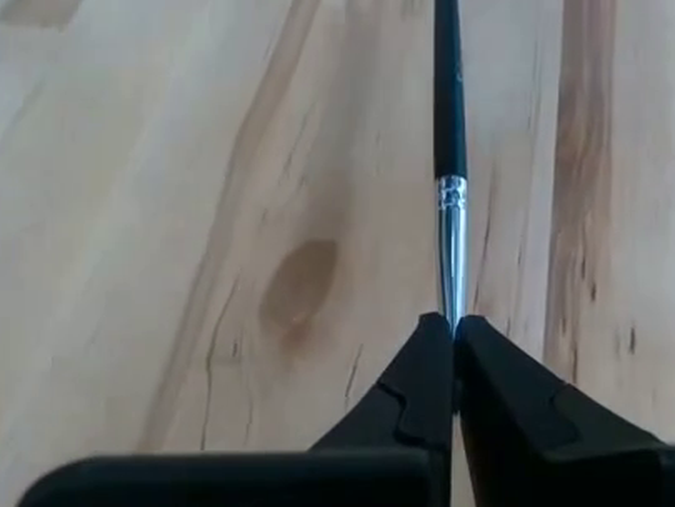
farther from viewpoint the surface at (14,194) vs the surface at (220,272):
surface at (14,194)
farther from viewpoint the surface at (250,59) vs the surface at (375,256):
surface at (250,59)
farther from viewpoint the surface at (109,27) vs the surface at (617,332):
surface at (109,27)
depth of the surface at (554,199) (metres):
0.147
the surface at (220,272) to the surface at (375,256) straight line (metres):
0.043
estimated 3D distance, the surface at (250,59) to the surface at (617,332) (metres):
0.148
